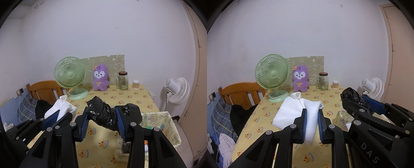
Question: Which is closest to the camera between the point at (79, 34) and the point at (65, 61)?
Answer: the point at (65, 61)

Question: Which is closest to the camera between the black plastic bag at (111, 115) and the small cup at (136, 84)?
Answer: the black plastic bag

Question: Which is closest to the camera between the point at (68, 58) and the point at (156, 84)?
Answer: the point at (68, 58)

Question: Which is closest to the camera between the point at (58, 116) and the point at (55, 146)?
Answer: the point at (55, 146)

